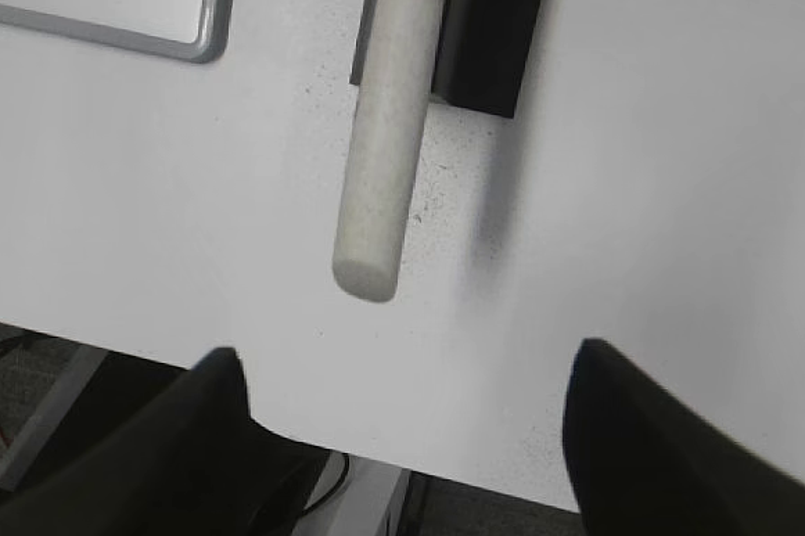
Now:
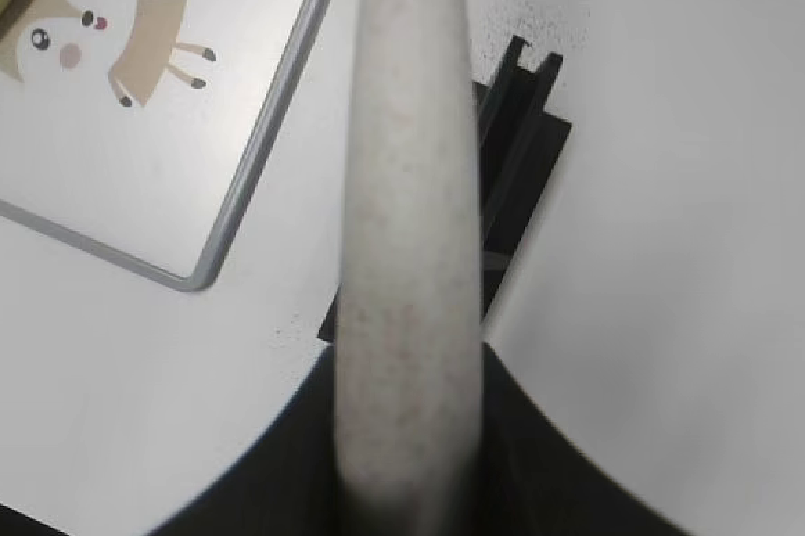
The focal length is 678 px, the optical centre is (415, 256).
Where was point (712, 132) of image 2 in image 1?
out of view
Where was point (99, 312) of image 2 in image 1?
[112, 109]
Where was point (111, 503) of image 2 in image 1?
[176, 315]
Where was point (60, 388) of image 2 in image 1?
[94, 202]
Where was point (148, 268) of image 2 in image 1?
[150, 42]
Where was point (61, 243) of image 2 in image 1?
[55, 39]
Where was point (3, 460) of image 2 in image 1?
[56, 292]
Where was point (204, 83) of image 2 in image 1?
out of view
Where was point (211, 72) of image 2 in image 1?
out of view
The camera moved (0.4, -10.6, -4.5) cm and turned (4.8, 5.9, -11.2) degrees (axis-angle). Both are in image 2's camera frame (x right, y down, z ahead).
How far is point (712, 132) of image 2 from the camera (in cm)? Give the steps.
In image 1: out of view, so can't triangulate
Depth ≈ 34.9 cm
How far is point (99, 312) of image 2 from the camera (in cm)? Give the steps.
In image 1: (112, 109)
Lens distortion: small
Corrected for the turn = (112, 109) rotated by (-4.8, -5.9, 11.2) degrees = (62, 97)
Disparity in y = 97 - 312 = -215 px
Pixels from centre = 97 - 256 = -159 px
Depth = (focal length * move down - pixels from centre * move ahead) / disparity = (678 * (-10.6) - (-159) * (-4.5)) / (-215) = (-7186.8 - 715.5) / (-215) = -7902.3 / (-215) = 36.8 cm
